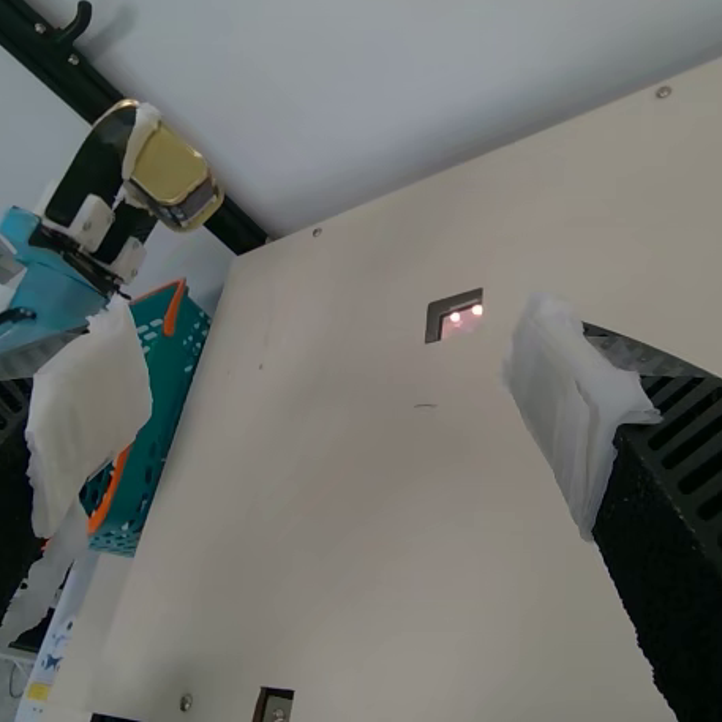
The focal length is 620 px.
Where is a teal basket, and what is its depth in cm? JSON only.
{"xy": [163, 422], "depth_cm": 77.8}
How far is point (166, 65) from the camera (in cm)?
73.2
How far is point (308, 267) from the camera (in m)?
0.796
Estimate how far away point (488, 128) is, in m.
0.737
